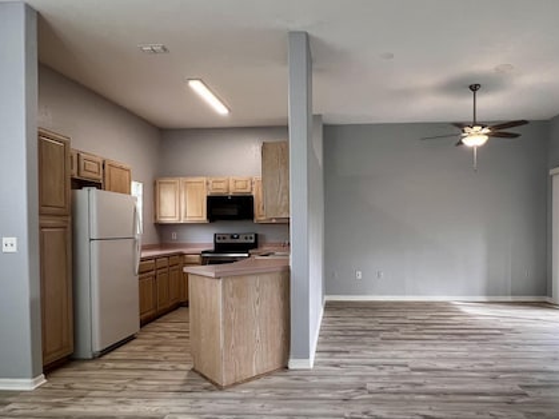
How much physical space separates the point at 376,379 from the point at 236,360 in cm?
119

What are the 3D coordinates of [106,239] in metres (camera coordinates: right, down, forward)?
(-1.73, 0.32, 3.73)

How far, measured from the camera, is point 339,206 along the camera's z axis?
598cm

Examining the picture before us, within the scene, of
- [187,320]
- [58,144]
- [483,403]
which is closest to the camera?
[483,403]

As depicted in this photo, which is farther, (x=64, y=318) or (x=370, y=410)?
(x=64, y=318)

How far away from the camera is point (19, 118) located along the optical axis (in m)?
2.99

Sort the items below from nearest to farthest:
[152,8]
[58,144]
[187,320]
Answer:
[152,8] < [58,144] < [187,320]

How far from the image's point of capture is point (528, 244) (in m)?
5.38

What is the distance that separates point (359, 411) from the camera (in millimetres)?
2311

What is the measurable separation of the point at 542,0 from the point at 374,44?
4.50 ft

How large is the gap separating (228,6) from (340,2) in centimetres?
88

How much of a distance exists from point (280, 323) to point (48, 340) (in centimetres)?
202

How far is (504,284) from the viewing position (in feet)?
17.8

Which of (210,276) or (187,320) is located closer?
(210,276)

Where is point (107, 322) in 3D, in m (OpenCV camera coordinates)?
(-1.73, 1.16, 3.71)

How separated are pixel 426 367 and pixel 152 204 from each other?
5.00 meters

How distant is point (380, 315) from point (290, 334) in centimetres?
220

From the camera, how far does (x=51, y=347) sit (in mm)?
3258

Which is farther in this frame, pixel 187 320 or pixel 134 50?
pixel 187 320

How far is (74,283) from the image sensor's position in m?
3.61

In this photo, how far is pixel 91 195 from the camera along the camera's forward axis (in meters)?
3.63

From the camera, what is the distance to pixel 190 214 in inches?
240

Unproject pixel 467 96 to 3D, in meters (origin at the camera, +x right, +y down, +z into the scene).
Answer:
(2.60, -1.55, 4.50)
